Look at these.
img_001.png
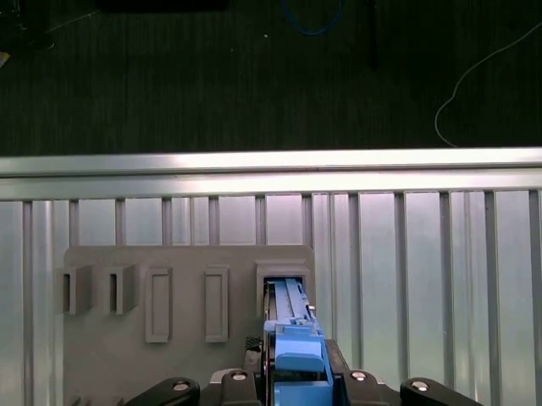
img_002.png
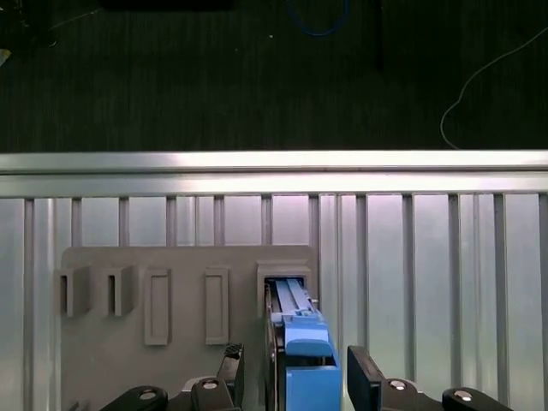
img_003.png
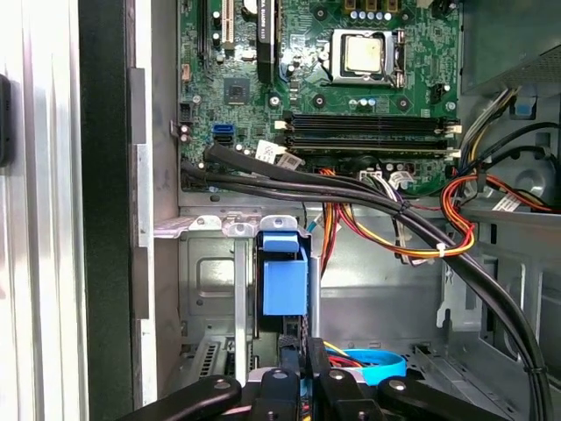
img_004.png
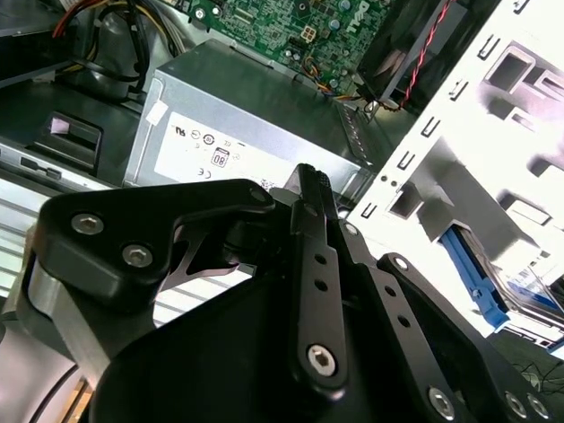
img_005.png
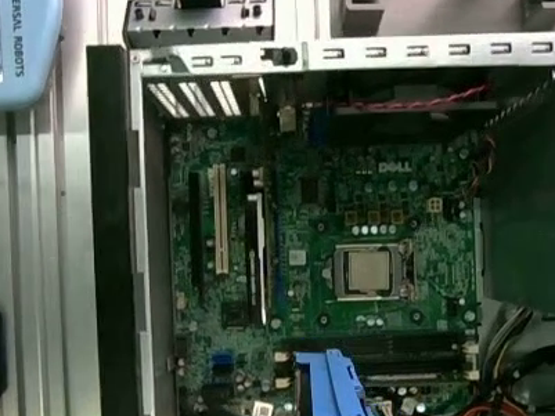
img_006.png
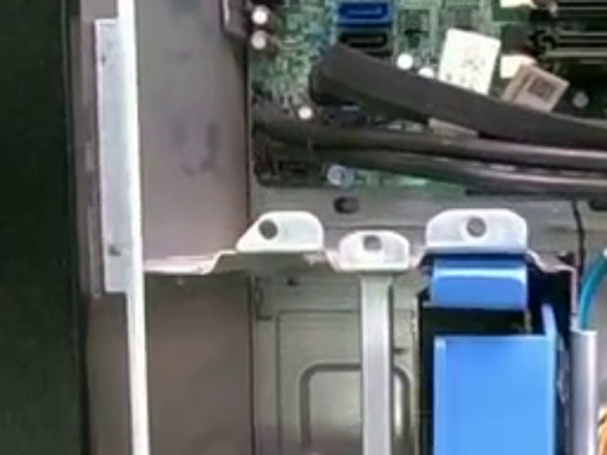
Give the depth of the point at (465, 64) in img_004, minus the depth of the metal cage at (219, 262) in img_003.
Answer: -14.6cm.
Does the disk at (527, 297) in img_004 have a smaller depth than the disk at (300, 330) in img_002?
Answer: No.
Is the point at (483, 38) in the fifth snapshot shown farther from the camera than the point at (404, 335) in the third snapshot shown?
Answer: No.
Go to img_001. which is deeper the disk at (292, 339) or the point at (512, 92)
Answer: The point at (512, 92).
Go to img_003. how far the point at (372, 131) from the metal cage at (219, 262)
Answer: Approx. 17.8cm.
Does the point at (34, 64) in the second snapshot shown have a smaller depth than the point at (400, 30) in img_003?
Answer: No.
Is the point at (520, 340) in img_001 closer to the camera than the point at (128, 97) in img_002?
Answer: Yes.
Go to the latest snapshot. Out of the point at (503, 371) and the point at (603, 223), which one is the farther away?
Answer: The point at (603, 223).
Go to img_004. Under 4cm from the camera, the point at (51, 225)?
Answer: No.
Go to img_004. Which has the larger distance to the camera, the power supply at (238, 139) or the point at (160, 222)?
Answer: The power supply at (238, 139).
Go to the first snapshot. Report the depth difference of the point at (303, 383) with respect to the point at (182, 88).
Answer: Approx. -100.3cm.
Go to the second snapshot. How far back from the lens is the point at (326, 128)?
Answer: Approx. 108.4cm.
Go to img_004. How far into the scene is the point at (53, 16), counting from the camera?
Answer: Approx. 29.0cm.
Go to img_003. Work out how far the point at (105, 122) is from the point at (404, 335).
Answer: Approx. 31.3cm.
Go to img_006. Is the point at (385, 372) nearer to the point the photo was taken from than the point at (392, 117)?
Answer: Yes.
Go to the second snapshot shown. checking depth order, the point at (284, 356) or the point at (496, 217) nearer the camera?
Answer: The point at (284, 356).
